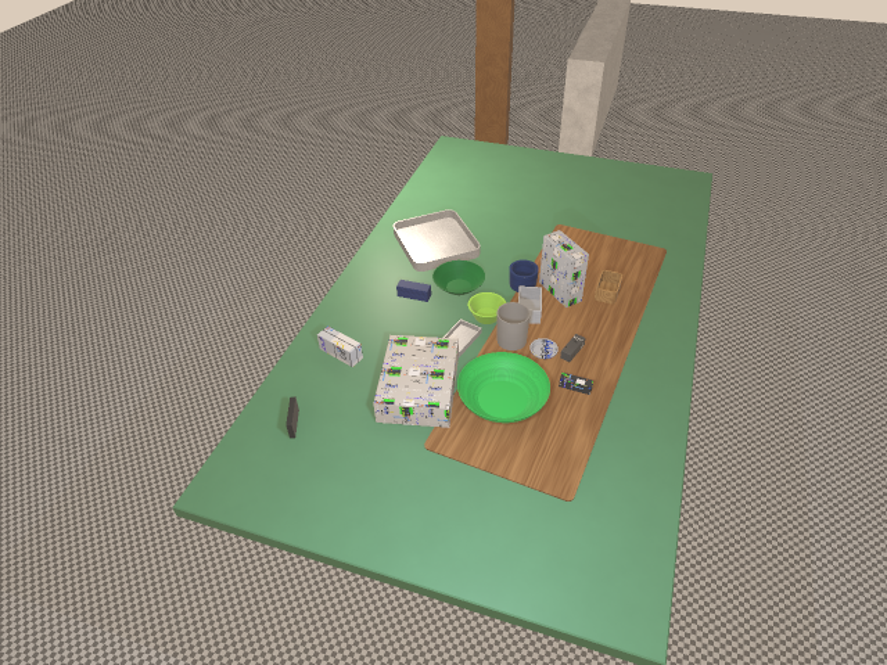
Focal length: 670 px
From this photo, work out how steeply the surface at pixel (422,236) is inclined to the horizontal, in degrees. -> about 0°
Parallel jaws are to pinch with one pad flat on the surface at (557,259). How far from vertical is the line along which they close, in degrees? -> about 89°
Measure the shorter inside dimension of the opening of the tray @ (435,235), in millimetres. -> about 147mm
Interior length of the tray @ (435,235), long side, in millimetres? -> about 165mm
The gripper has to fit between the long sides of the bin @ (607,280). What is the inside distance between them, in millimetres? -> about 37mm
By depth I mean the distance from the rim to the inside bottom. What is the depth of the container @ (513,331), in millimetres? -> about 66mm
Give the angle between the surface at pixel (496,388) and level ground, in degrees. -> about 1°
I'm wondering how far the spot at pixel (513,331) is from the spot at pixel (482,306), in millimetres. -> about 136mm
